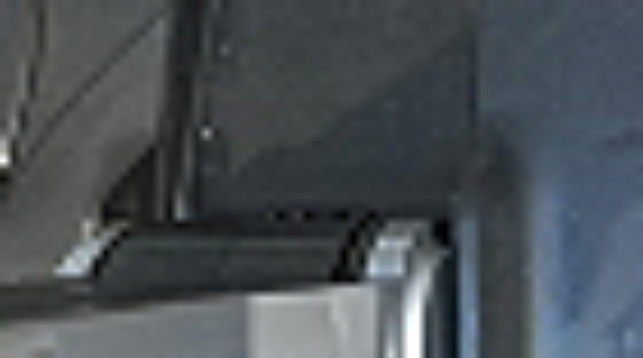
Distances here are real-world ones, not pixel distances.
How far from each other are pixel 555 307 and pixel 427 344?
2.61 inches

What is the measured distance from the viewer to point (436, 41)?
1.482ft

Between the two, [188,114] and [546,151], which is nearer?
[546,151]

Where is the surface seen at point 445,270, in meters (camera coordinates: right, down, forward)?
(0.056, 0.041, 0.355)

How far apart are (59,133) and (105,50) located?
0.191 ft

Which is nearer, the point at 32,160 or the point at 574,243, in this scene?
the point at 574,243

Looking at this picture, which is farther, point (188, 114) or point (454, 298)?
point (188, 114)

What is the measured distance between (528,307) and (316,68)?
0.20 meters

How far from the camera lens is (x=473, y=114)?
0.41 m

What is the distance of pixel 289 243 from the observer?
35.5 centimetres

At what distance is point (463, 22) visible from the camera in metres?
0.45

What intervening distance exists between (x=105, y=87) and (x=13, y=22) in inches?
3.44

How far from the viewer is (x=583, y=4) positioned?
393mm

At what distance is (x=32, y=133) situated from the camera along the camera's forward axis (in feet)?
1.72

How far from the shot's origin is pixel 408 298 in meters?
0.34

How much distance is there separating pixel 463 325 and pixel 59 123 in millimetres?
293

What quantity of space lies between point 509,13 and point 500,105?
5.0 centimetres

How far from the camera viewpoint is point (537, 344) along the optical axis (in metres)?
0.36

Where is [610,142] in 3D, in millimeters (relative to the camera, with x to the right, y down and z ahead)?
(139, -18, 373)

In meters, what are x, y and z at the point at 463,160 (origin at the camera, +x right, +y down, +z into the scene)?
(0.077, -0.010, 0.428)

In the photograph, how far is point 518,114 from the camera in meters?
0.40
